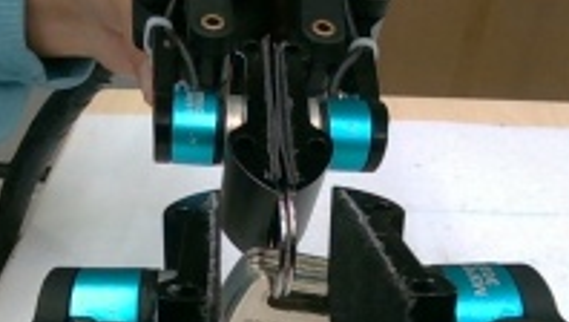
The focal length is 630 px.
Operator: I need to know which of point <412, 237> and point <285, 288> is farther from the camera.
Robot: point <412, 237>
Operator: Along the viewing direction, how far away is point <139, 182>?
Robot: 18.2in
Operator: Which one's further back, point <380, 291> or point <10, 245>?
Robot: point <10, 245>
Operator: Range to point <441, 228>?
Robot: 17.4in
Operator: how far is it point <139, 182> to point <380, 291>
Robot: 15.8in
